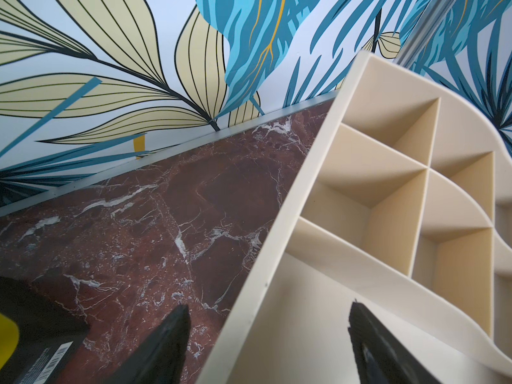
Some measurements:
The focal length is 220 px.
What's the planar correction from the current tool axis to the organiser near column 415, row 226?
right by 0.078 m, up by 0.020 m
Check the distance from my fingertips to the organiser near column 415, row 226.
0.087 m
